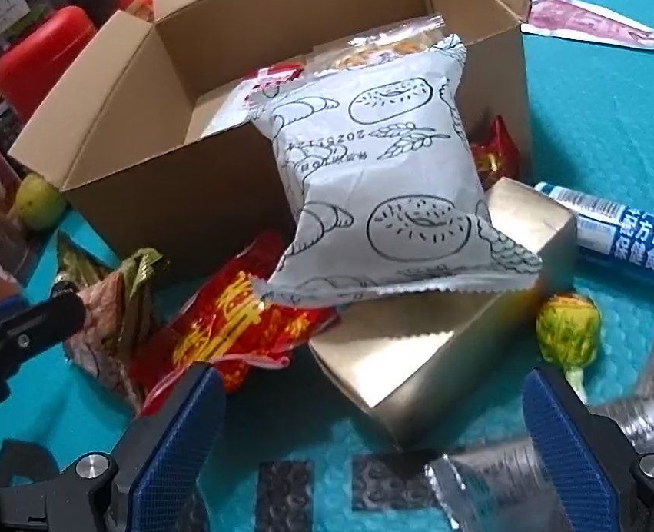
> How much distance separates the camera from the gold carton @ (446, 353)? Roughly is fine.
around 140 mm
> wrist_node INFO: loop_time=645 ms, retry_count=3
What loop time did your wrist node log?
645 ms
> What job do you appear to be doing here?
Probably picking up or packing snacks
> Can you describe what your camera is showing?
My gripper's two blue-padded fingers are open over a teal surface scattered with packaged snacks, with an open cardboard box behind them.
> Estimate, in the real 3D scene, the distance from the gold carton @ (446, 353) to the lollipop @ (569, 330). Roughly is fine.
around 47 mm
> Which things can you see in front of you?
I can see an open cardboard box, a white printed packet, a gold box, red and brown wrapped packets, a blue and white tube, a wrapped lollipop and some clear plastic packaging.
